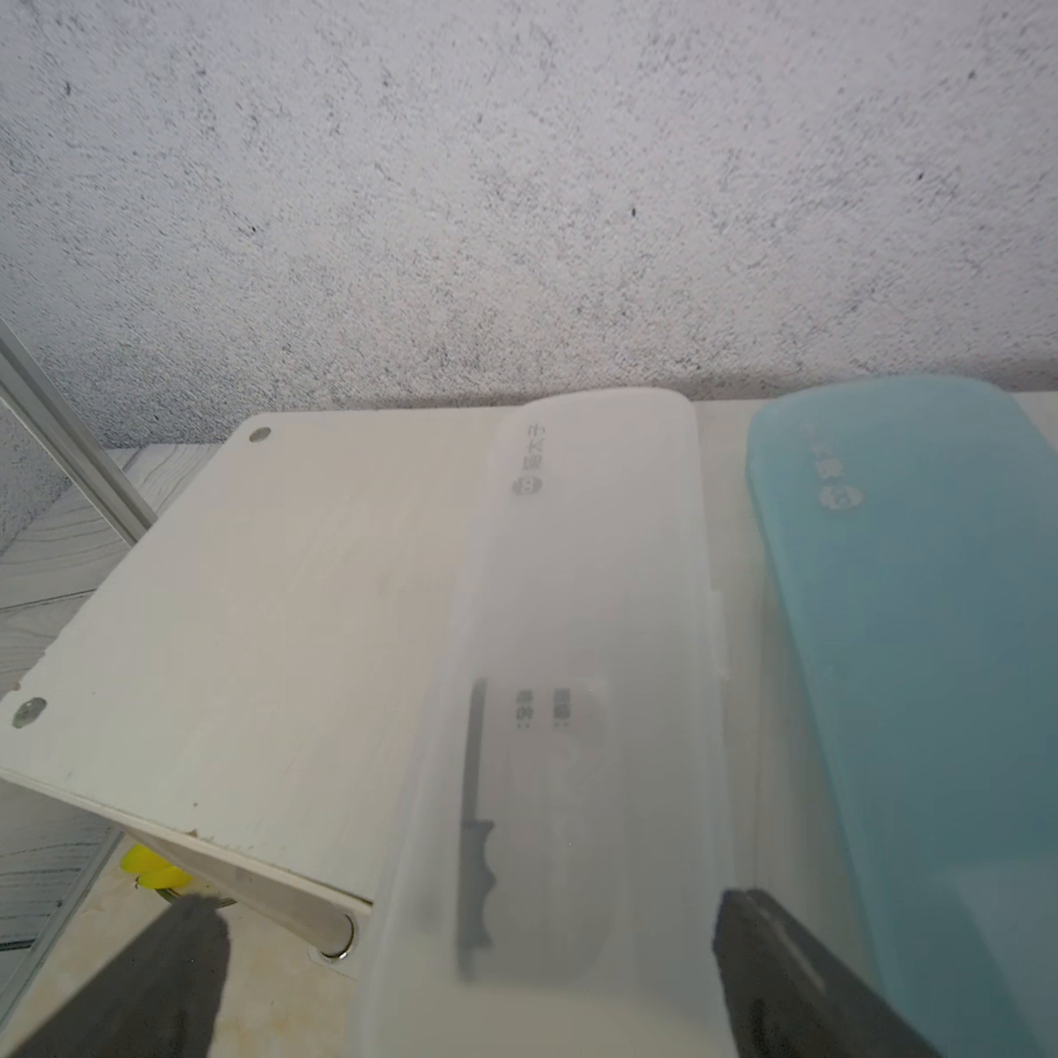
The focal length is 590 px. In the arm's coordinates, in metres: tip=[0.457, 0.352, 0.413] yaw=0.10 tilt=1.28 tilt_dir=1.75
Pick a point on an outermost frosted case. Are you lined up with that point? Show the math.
Outermost frosted case: pixel (562, 861)
Going straight down, the gripper lands at: (531, 978)
Gap right in the picture ≈ 0.009 m
Gap up in the picture ≈ 0.021 m
Picture right, in the arm's axes = (cos(yaw), sin(yaw)) = (cos(0.10), sin(0.10)) = (0.995, 0.100)
Picture up, in the arm's axes = (-sin(yaw), cos(yaw)) = (-0.100, 0.995)
Move = gap right × picture right + gap up × picture up = 0.009 × (0.995, 0.100) + 0.021 × (-0.100, 0.995) = (0.007, 0.022) m
Goal = tip + move = (0.457, 0.352) + (0.007, 0.022) = (0.464, 0.374) m
Distance to move = √(0.007² + 0.022²) = 0.023 m
Lined up (within 0.02 m)? 0.023 ≥ 0.02, so no
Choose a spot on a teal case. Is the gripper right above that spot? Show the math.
Teal case: pixel (1043, 725)
Going straight down, the gripper lands at: (531, 978)
Gap right in the picture ≈ 0.113 m
Gap up in the picture ≈ 0.035 m
Picture right, in the arm's axes = (cos(yaw), sin(yaw)) = (cos(0.10), sin(0.10)) = (0.995, 0.100)
Picture up, in the arm's axes = (-sin(yaw), cos(yaw)) = (-0.100, 0.995)
Move = gap right × picture right + gap up × picture up = 0.113 × (0.995, 0.100) + 0.035 × (-0.100, 0.995) = (0.109, 0.046) m
Goal = tip + move = (0.457, 0.352) + (0.109, 0.046) = (0.566, 0.398) m
Distance to move = √(0.109² + 0.046²) = 0.118 m
Lined up (within 0.02 m)? 0.118 ≥ 0.02, so no
